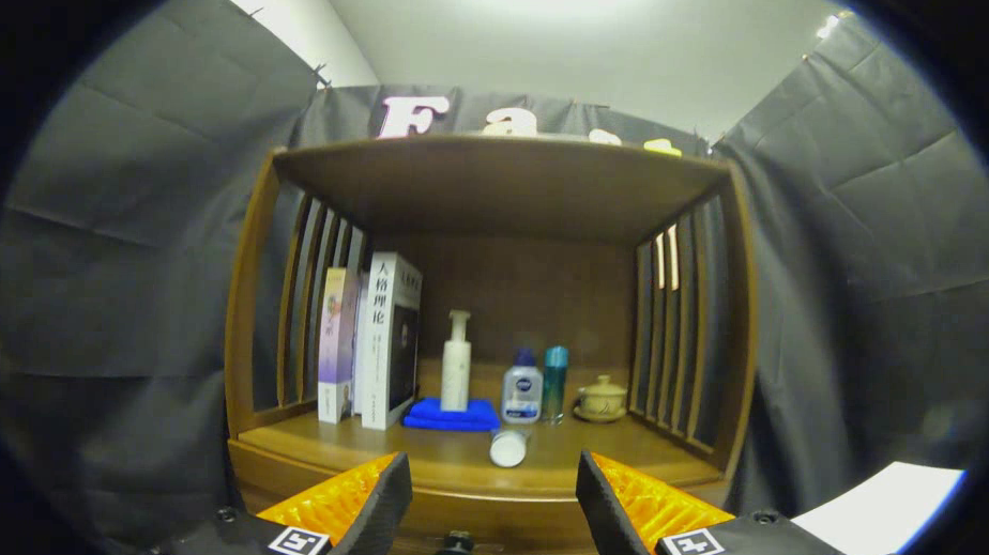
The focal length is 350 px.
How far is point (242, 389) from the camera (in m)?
0.306
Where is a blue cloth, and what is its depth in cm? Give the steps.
Position in the image: (474, 419)
Edge pixels: (408, 413), (496, 415)
Size in the image = sqrt((496 - 408)**2 + (415 - 413)**2) = 88 px
True size ~ 12.5 cm
Distance from the camera = focal length * true size / size in the image = 350 * 12.5 / 88 = 49.7 cm
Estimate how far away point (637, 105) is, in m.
1.774
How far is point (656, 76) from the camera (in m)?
1.643
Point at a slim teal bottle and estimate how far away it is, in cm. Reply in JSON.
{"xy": [554, 357], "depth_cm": 53.9}
